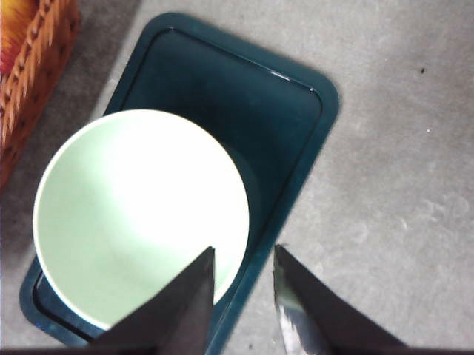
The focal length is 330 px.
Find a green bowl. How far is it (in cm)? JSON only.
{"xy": [141, 191], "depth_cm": 24.5}
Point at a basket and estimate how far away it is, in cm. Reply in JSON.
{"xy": [27, 88], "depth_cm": 21.0}
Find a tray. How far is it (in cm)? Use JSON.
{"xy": [269, 107], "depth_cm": 24.9}
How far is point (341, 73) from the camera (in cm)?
24.7
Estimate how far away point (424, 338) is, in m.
0.24
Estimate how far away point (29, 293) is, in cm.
26.3
